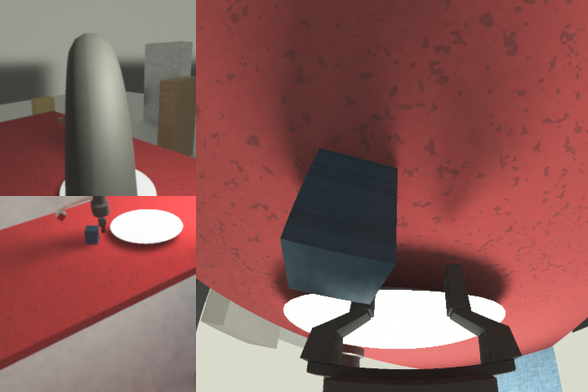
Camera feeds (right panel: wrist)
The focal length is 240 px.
1. what depth is the plate seen at x=393, y=318 at
24.1 cm
2. Does reaching the plate seen at x=393, y=318 mean moving the hand left or right?
Left
